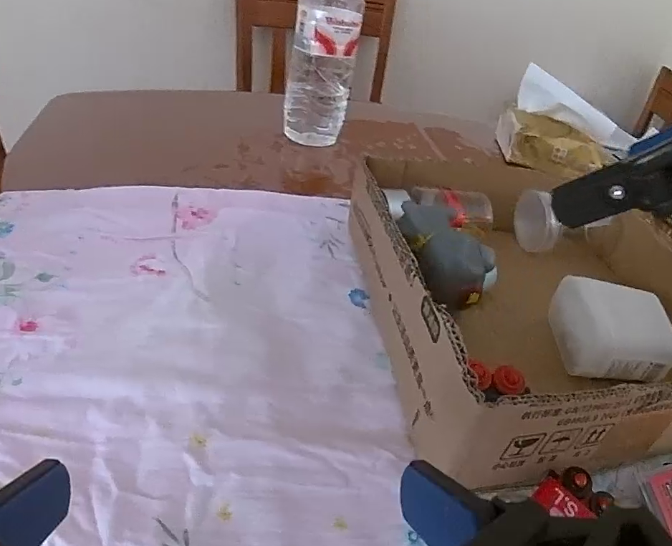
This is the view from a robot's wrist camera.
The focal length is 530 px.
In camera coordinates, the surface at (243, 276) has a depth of 0.357 meters.
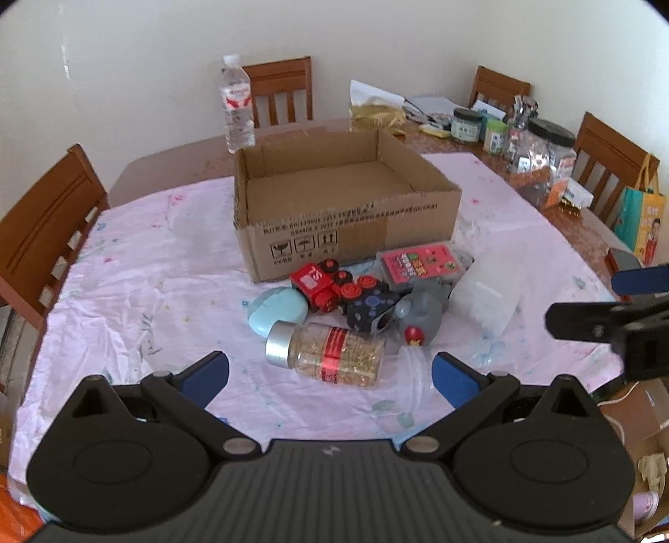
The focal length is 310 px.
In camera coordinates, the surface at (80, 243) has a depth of 0.414 meters.
